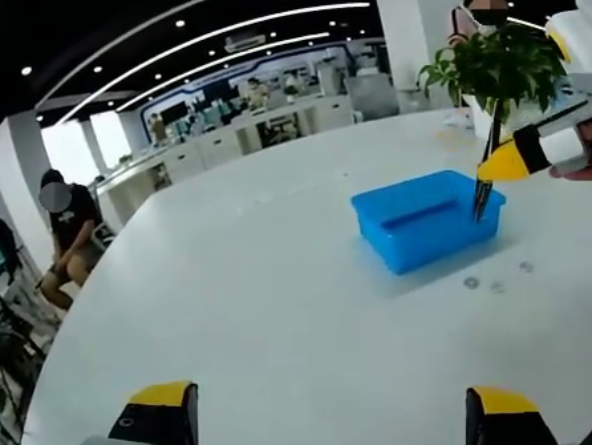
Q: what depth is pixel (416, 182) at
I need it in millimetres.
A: Estimated at 366 mm.
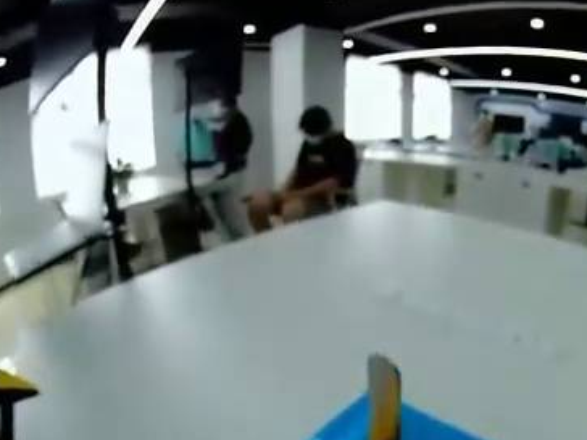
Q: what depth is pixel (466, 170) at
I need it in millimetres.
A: Estimated at 2332 mm.
